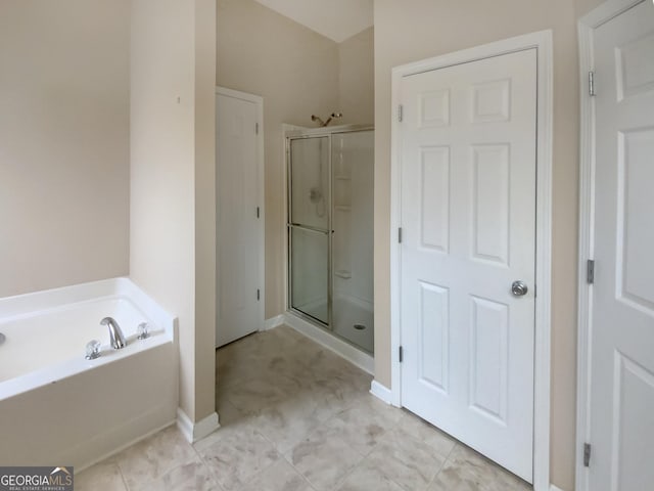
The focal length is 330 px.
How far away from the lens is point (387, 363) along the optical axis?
2107mm

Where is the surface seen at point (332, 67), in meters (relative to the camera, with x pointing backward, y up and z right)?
(-3.54, 1.90, 0.06)

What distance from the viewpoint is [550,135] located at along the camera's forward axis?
4.49 feet

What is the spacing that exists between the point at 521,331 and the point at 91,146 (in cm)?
293

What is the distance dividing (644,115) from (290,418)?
6.96 ft

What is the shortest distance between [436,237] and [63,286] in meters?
2.56

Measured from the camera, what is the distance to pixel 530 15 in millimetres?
1390

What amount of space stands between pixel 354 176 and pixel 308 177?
0.45m

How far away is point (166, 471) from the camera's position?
5.35 feet

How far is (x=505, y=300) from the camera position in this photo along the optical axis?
1.56 m

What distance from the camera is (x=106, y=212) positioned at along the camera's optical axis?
2506 mm

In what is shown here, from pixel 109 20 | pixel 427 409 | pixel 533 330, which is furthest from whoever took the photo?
pixel 109 20

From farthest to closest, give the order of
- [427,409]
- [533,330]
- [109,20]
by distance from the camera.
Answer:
[109,20] > [427,409] > [533,330]

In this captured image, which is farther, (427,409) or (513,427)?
(427,409)

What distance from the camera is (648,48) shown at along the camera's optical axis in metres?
1.02

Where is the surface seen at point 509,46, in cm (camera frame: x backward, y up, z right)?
(-145, 87, 80)

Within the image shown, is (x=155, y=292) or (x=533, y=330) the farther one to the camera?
(x=155, y=292)

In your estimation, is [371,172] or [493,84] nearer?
[493,84]

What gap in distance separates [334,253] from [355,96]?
166 centimetres

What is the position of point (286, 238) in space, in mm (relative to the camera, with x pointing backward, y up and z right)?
(-3283, 66, -399)

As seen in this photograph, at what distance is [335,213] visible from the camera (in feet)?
10.1

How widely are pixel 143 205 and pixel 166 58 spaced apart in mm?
964

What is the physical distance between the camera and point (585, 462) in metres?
1.34
